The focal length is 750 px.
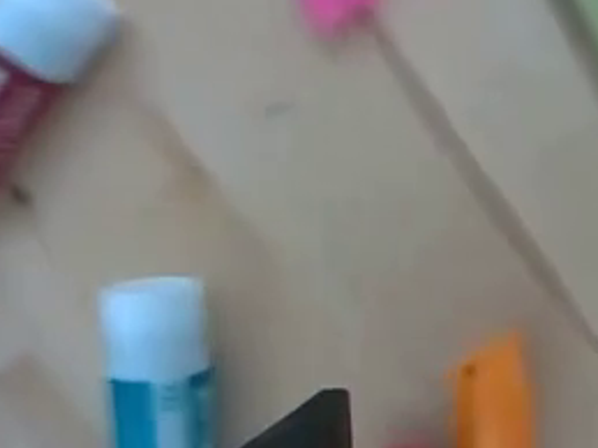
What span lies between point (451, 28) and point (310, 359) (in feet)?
0.222

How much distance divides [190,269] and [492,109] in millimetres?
66

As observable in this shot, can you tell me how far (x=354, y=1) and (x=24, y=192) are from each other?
0.076m

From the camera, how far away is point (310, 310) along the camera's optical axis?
5.78 inches

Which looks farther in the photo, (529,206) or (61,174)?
(61,174)

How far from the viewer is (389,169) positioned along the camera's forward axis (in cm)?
14.0

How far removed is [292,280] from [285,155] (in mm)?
24

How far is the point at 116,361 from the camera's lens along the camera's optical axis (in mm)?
140

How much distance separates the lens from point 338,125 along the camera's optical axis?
0.142 meters

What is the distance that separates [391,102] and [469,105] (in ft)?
0.047

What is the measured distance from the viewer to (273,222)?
0.483ft

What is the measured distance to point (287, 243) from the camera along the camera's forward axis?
0.482ft

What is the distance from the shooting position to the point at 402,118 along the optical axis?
0.139 m

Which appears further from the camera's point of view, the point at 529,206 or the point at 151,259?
the point at 151,259

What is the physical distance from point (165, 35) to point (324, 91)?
0.032m

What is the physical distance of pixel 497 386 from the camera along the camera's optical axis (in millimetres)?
129

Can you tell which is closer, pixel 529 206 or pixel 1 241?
pixel 529 206

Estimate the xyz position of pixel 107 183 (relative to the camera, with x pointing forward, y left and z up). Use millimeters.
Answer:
(155, 36, 7)

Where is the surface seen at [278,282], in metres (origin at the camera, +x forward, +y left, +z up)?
(0.148, 0.003, -0.012)

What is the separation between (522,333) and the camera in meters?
0.136

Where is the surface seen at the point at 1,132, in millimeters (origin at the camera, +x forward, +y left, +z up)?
(146, 52, 16)
